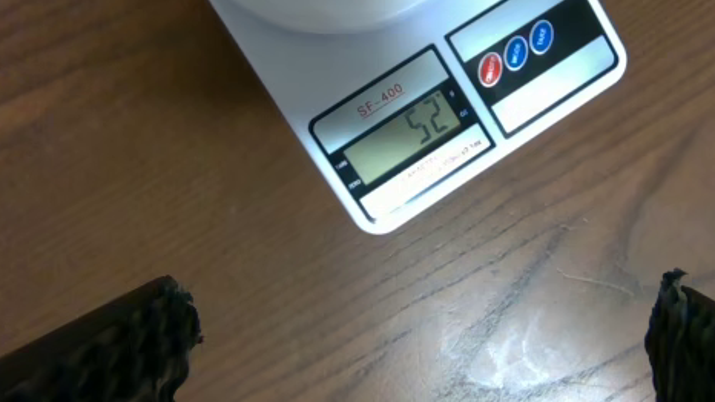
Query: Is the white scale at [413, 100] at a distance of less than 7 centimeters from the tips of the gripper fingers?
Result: no
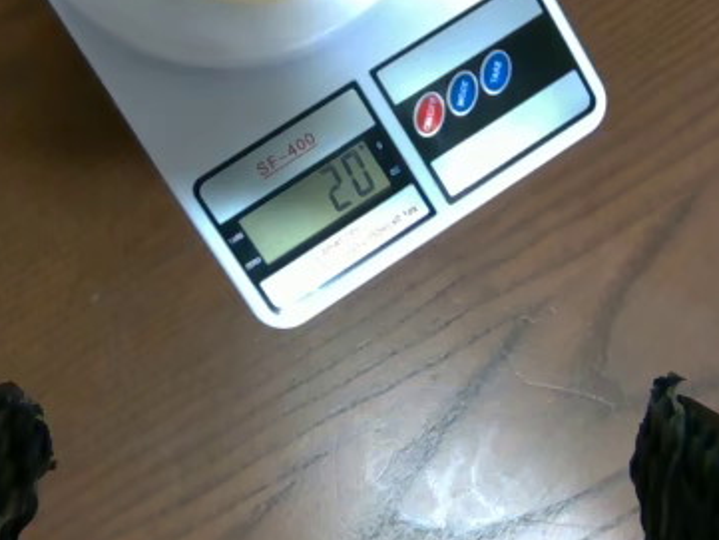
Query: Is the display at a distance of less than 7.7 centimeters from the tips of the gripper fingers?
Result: no
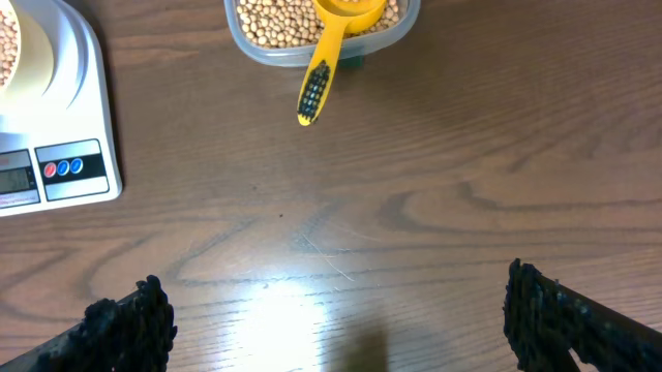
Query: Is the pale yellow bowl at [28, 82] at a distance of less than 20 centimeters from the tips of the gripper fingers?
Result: no
